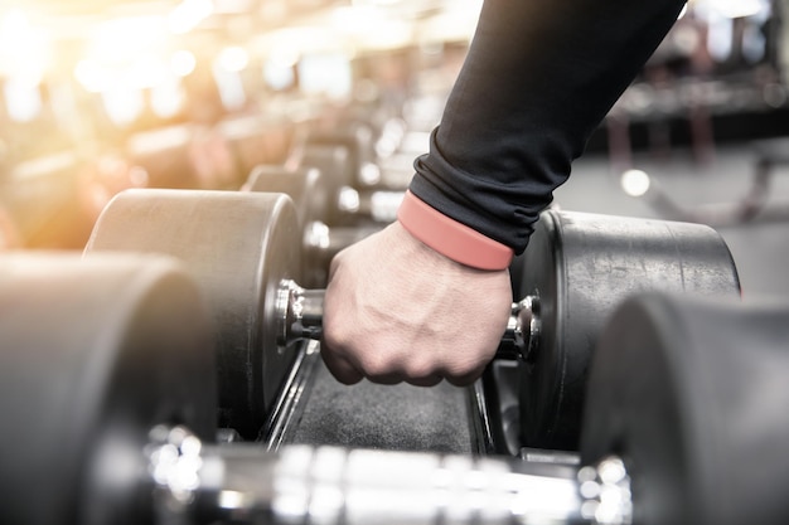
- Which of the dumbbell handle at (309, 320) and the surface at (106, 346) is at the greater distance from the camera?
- The dumbbell handle at (309, 320).
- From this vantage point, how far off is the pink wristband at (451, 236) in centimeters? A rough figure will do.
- About 56 centimetres.
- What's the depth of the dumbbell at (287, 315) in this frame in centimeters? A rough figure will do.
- About 59 centimetres.
